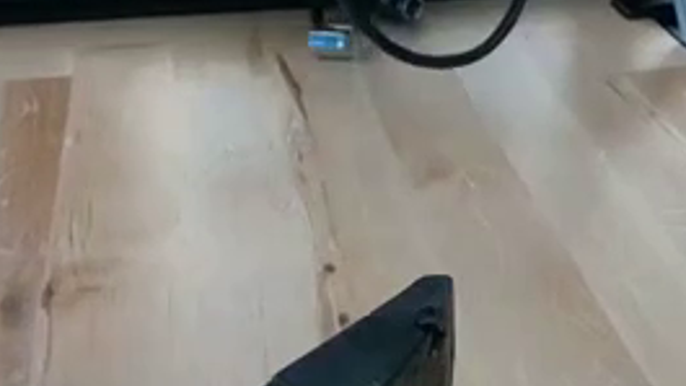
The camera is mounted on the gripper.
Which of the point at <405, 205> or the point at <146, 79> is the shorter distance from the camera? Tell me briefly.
The point at <405, 205>.

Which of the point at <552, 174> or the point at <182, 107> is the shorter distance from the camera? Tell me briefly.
The point at <552, 174>.

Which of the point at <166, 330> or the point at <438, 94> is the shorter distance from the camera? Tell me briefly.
The point at <166, 330>.

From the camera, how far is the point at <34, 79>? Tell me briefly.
I'd say 42.7 cm.

